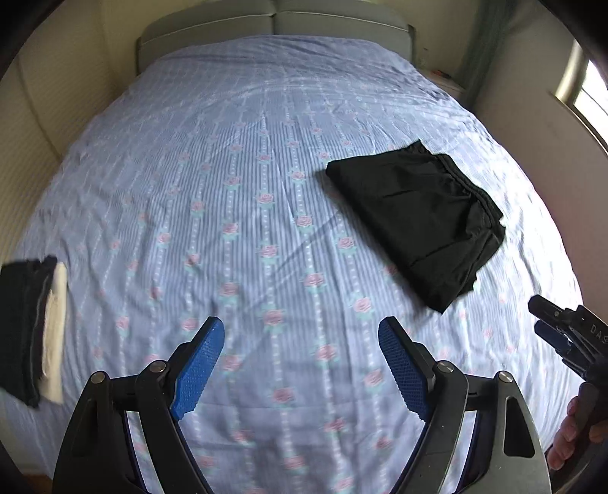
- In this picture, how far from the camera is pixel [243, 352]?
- approx. 0.234 metres
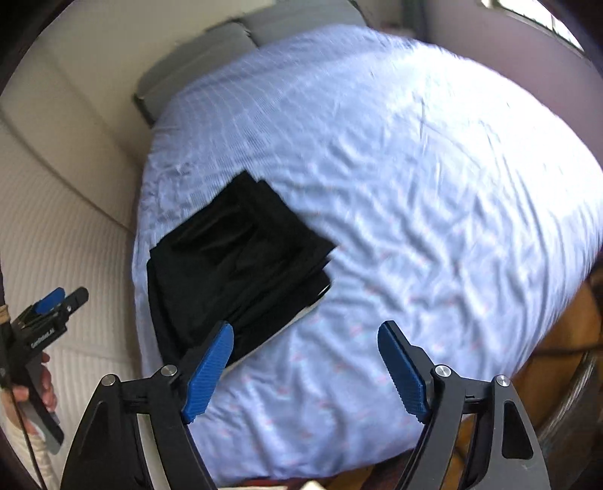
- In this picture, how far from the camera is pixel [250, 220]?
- approx. 0.335 metres
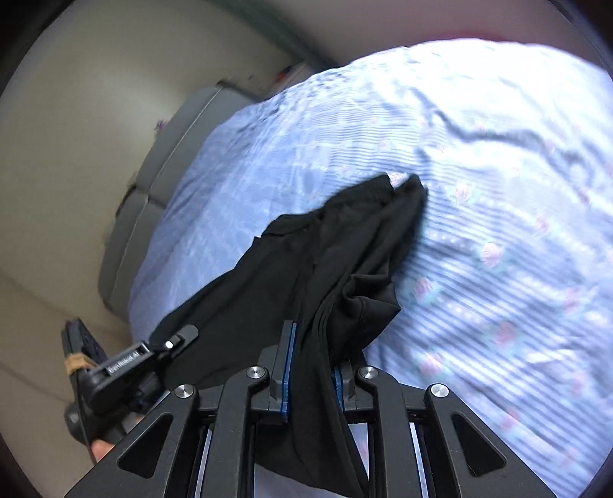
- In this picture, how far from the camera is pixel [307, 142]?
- approx. 0.423 metres
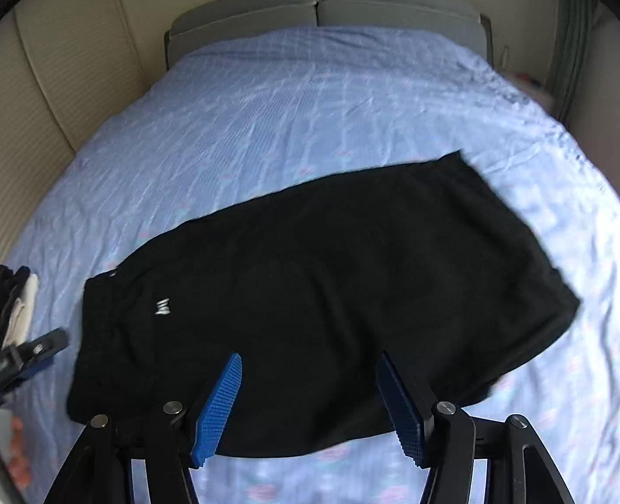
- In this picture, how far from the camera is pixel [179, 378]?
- approx. 0.178 metres
